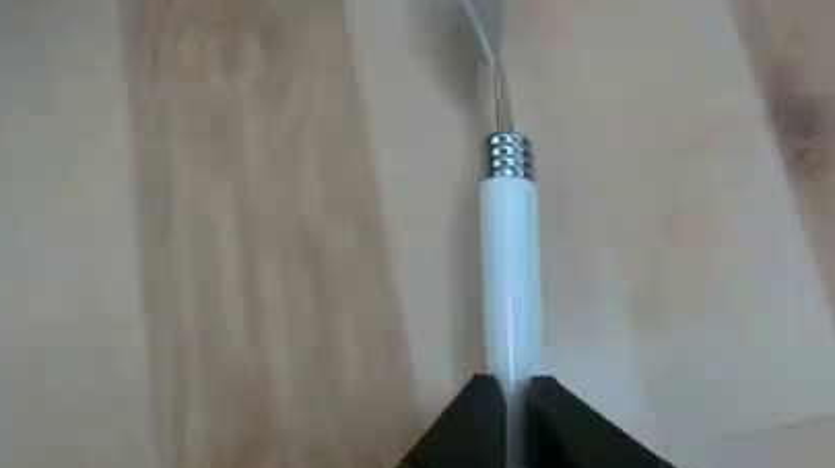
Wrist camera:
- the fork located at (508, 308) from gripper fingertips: 1.6 cm
